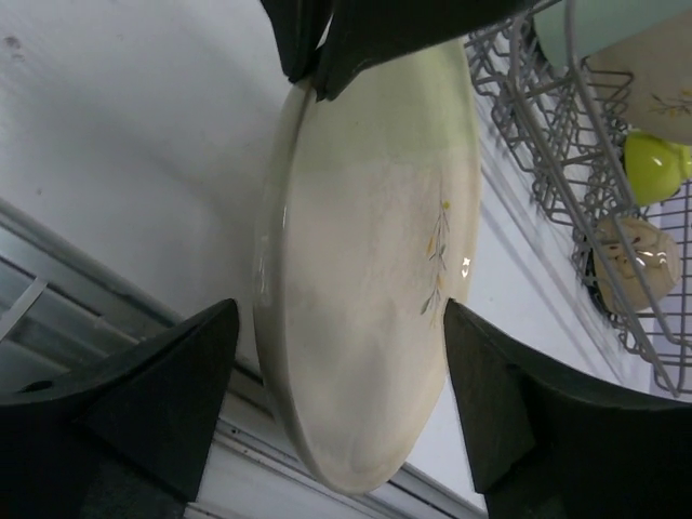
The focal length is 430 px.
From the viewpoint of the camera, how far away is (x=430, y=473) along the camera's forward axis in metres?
0.263

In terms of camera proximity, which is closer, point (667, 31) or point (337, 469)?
point (337, 469)

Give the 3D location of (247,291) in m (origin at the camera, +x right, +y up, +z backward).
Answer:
(-0.049, -0.015, -0.193)

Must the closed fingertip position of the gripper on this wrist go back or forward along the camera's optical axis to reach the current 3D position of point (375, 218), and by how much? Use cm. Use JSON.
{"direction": "forward", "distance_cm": 2.3}

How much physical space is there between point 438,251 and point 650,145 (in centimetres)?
49.7

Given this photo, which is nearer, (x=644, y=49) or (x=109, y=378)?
(x=109, y=378)

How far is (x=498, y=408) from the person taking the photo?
0.293 feet

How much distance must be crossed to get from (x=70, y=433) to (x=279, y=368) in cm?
5.3

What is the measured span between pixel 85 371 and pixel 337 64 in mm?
83

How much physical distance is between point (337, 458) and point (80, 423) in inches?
4.26

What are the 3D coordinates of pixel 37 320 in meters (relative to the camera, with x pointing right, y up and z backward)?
(-0.105, -0.021, -0.140)

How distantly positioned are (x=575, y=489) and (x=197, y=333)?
8.9 cm

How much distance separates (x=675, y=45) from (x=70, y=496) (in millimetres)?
616

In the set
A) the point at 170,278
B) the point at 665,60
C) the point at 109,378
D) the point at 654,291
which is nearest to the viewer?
the point at 109,378

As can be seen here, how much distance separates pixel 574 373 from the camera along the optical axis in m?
0.082

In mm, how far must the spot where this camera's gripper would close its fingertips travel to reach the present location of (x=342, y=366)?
22

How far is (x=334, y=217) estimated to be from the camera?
14.7cm

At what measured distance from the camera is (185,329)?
0.111 meters

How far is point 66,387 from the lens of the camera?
0.073m

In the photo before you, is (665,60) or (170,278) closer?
(170,278)

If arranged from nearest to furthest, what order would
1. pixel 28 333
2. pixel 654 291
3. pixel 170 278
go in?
1. pixel 28 333
2. pixel 170 278
3. pixel 654 291

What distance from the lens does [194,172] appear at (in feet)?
0.597

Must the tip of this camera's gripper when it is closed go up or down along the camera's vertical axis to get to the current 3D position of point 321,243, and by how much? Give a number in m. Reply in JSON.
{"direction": "up", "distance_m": 0.023}

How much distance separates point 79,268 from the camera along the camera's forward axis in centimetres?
15.0

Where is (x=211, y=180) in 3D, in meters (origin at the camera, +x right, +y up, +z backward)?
(-0.063, 0.034, -0.187)

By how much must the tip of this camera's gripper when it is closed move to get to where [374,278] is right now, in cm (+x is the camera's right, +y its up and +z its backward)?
(1.4, 1.0, -2.6)

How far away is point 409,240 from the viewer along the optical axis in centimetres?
20.0
